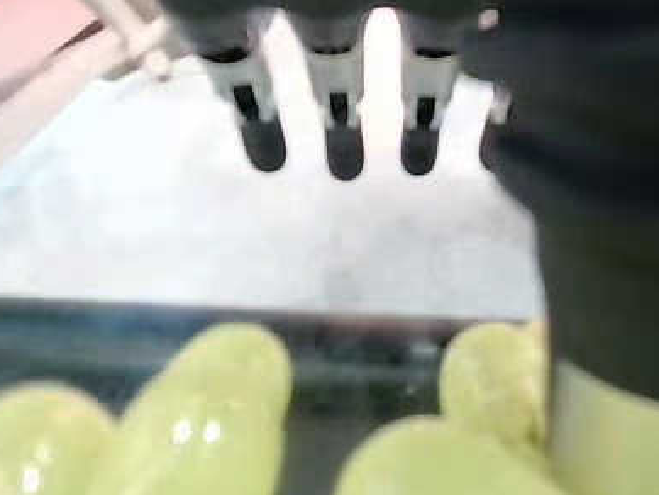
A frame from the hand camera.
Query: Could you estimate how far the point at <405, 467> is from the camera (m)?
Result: It's 0.066m away.
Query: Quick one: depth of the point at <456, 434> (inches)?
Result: 2.7in, roughly.
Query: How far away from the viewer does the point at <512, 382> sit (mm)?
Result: Approximately 100mm.
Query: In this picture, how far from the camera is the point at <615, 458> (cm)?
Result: 6.3cm.
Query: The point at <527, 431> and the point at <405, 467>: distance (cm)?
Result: It's about 3.6cm.
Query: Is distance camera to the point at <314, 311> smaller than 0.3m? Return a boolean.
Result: True
